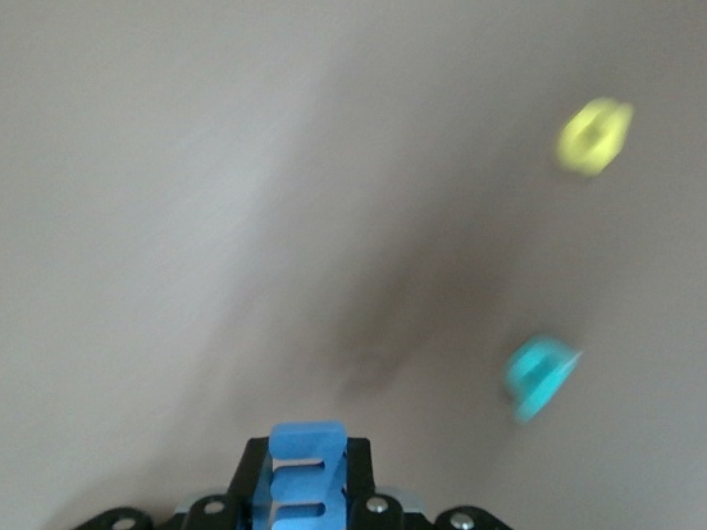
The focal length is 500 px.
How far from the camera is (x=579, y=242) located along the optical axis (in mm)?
245

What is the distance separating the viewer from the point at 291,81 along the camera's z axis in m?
0.226

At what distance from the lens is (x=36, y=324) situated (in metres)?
0.230

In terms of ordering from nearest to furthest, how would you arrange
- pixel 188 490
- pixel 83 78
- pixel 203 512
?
pixel 203 512
pixel 83 78
pixel 188 490

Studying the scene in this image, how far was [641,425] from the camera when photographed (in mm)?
259

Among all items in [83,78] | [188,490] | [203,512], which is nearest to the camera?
[203,512]

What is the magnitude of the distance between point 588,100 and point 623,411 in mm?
157

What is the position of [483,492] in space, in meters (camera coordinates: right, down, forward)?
(0.068, 0.119, 0.257)

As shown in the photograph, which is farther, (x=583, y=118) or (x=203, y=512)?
(x=583, y=118)

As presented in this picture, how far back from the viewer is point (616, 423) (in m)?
0.258

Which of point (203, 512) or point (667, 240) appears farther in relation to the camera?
point (667, 240)

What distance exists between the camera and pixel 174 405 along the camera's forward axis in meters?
0.239

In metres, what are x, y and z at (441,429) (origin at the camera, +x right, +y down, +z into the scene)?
(0.044, 0.084, 0.251)

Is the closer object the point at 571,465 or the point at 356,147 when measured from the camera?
the point at 356,147

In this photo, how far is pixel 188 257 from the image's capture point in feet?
0.760

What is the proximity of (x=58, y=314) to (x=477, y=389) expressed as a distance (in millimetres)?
208

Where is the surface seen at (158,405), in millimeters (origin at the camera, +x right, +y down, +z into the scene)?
(-96, 69, 239)

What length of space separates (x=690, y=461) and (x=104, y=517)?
28.6 centimetres

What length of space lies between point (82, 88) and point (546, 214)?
22.2cm

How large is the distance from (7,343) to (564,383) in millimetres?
275

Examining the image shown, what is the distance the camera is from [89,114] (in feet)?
0.725

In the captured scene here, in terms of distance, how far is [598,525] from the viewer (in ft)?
0.865

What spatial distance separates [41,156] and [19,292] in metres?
0.064
